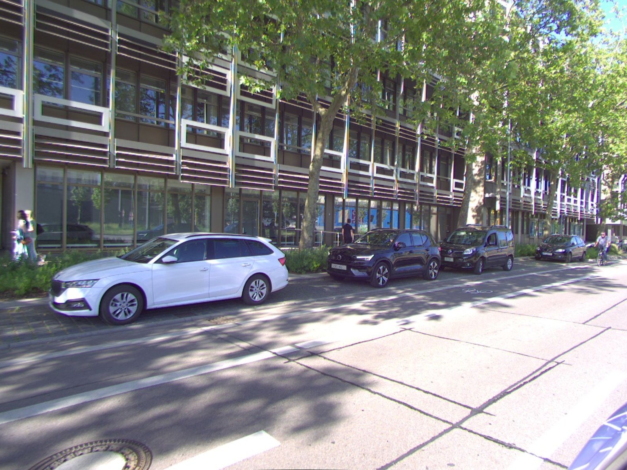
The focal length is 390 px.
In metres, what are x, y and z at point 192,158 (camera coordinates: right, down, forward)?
(-5.35, -3.29, 17.10)

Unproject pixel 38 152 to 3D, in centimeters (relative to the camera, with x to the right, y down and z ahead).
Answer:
(-957, -276, 1328)

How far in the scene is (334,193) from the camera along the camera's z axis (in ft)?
77.2

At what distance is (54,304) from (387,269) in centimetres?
794

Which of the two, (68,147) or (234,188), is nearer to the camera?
(68,147)

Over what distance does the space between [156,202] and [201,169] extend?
30.2 ft

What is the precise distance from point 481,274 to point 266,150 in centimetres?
1149

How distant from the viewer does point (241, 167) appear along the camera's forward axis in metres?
17.6

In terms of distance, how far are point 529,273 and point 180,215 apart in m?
19.9

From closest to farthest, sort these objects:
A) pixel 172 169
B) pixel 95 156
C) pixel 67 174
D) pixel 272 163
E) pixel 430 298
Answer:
pixel 430 298 → pixel 95 156 → pixel 67 174 → pixel 172 169 → pixel 272 163

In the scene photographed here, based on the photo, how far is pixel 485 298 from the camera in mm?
9318

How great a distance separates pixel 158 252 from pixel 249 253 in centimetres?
186

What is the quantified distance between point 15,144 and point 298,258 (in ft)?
31.4

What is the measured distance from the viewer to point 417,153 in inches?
1077

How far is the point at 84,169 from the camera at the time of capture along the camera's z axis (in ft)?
47.3

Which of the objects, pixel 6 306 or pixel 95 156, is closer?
pixel 6 306

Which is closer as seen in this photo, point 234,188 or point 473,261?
point 473,261

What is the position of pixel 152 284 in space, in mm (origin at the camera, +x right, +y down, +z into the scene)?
(-2799, 819, 6702)

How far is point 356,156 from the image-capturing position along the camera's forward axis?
2673cm

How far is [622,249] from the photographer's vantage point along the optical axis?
33684 mm

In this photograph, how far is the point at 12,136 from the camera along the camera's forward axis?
11.9 meters

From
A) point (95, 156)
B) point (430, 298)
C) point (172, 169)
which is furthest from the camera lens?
point (172, 169)

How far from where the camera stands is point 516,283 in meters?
12.0
